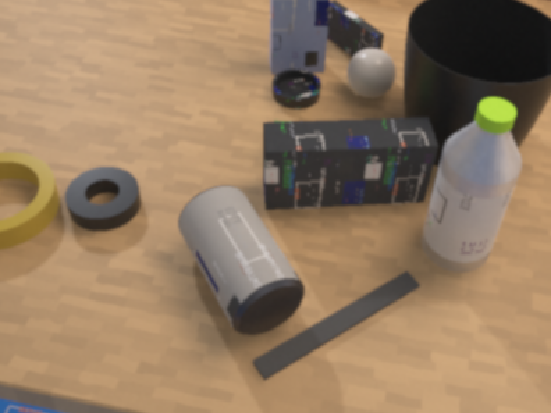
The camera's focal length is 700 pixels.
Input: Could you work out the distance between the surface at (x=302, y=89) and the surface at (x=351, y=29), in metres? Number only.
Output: 0.102
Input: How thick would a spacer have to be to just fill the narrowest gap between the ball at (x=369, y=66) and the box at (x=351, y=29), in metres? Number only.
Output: 0.011
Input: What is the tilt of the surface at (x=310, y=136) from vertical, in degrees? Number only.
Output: 90
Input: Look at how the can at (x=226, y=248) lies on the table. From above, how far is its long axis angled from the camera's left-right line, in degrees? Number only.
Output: 63
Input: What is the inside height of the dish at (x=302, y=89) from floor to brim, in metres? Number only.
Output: 0.012
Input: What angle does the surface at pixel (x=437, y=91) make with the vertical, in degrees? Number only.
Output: 4
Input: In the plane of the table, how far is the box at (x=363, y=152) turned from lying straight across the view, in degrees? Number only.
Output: 4
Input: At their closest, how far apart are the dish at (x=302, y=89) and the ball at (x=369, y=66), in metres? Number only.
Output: 0.031
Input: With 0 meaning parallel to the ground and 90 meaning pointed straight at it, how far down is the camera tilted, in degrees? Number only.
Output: 49
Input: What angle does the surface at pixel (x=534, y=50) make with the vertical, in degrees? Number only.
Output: 5
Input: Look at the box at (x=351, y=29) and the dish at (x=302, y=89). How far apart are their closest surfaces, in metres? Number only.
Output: 0.073
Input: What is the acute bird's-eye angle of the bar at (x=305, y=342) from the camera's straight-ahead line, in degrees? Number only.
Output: 57
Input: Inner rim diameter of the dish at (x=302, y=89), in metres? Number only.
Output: 0.048
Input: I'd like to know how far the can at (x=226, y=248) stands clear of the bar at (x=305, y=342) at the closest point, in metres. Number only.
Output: 0.014
